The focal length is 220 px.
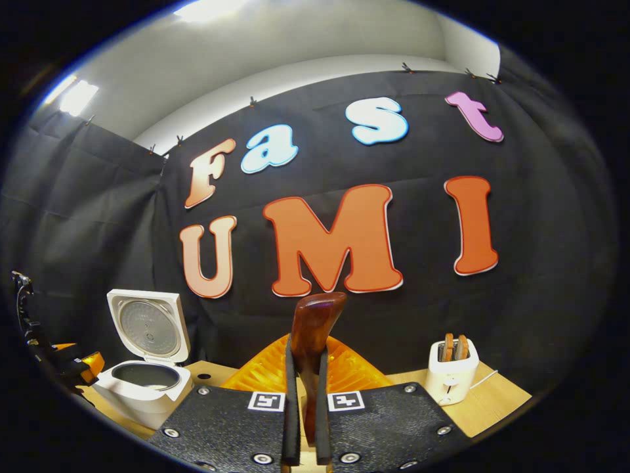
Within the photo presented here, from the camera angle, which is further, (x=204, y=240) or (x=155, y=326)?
(x=204, y=240)

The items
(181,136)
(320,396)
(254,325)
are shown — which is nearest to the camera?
(320,396)

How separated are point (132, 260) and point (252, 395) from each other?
105.7cm

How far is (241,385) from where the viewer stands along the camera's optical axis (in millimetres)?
69

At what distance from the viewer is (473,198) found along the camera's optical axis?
0.45 m

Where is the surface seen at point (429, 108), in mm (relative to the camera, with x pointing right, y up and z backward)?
(407, 509, -522)

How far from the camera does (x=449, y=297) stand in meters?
0.45

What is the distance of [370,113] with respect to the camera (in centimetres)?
57.5

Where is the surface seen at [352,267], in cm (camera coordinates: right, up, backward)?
(9.2, -8.5, -50.8)

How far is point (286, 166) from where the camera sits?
0.62m

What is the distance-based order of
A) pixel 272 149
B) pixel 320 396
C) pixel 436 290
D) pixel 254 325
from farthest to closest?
pixel 272 149 > pixel 254 325 > pixel 436 290 > pixel 320 396

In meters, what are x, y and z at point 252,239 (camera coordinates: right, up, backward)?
(-0.184, -0.009, -0.601)

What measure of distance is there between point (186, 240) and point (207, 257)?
5.69 inches

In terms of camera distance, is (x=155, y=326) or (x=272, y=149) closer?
(x=155, y=326)

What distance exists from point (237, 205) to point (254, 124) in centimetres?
42.3

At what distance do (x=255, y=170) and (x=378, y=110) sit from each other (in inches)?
19.02

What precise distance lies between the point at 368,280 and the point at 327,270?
0.351 feet

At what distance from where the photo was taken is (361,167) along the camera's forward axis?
545 millimetres

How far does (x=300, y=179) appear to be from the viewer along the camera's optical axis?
589mm

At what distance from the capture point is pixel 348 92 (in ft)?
2.04

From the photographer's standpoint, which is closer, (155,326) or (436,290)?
(155,326)

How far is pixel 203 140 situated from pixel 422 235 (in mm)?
1042

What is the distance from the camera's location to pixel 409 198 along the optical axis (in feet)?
1.64
